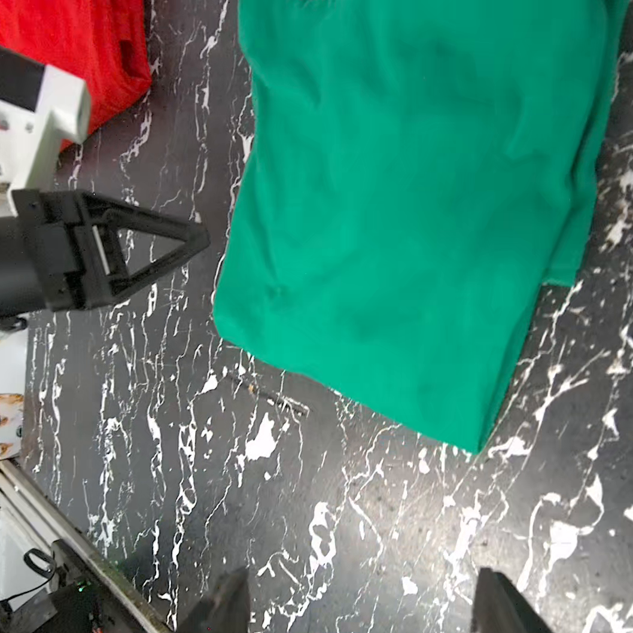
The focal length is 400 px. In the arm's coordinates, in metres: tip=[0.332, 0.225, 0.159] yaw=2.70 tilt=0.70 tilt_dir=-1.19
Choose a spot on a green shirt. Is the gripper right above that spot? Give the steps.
Green shirt: pixel (413, 204)
Spot straight below the gripper: (507, 459)
Error right in the image ≈ -0.045 m
Error up in the image ≈ 0.131 m
Image right, in the arm's axes = (cos(yaw), sin(yaw)) = (cos(2.70), sin(2.70)) = (-0.904, 0.427)
Image up, in the arm's axes = (-sin(yaw), cos(yaw)) = (-0.427, -0.904)
Move = error right · image right + error up · image up = -0.045 · (-0.904, 0.427) + 0.131 · (-0.427, -0.904) = (-0.015, -0.138) m
Target = tip + move = (0.332, 0.225) + (-0.015, -0.138) = (0.317, 0.087) m
Distance to move = √((-0.015)² + (-0.138)²) = 0.139 m
Lined up (within 0.02 m)? 0.139 ≥ 0.02, so no
